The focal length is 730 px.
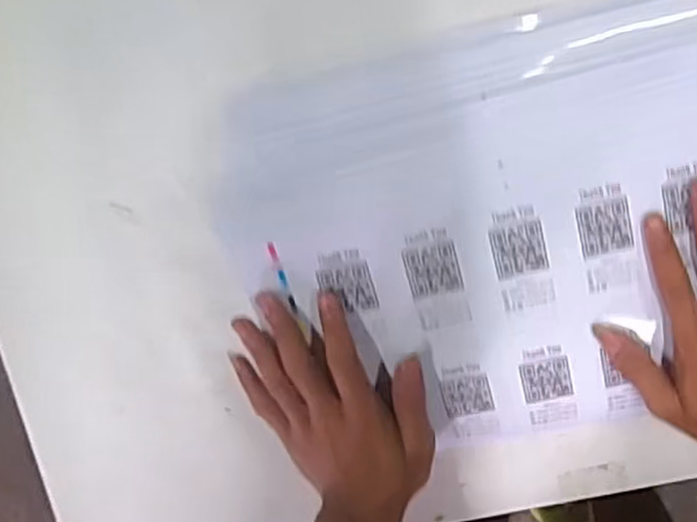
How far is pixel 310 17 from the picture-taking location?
1.724ft

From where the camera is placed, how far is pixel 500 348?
1.523 feet

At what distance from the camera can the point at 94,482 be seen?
0.592 m

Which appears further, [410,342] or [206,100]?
[206,100]

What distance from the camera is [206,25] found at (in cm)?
52.5

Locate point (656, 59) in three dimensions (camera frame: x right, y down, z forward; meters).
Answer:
(0.179, -0.118, 0.404)

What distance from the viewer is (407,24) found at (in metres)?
0.522

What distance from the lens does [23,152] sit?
0.553 metres

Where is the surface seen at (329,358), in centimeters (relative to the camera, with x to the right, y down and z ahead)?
(-1.0, 6.1, 45.8)

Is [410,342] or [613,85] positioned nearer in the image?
[613,85]

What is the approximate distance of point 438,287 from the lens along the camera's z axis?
1.479 feet

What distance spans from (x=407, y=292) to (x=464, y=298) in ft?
0.119

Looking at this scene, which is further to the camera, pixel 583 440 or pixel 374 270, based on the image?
pixel 583 440

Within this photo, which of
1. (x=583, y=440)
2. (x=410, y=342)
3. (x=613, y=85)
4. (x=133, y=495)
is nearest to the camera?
(x=613, y=85)

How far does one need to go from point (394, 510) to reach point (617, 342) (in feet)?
0.594

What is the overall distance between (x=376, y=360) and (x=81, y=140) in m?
0.262

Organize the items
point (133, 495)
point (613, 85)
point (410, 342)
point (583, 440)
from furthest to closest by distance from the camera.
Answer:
point (133, 495) > point (583, 440) > point (410, 342) > point (613, 85)

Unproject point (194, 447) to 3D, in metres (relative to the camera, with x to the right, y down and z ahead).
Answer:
(-0.115, 0.142, 0.574)

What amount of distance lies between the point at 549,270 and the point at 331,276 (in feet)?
0.443

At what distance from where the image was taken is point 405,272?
0.447 m

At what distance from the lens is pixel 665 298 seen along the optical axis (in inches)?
16.72

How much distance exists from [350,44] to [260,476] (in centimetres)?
32.9

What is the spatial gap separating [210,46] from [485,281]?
0.256 meters
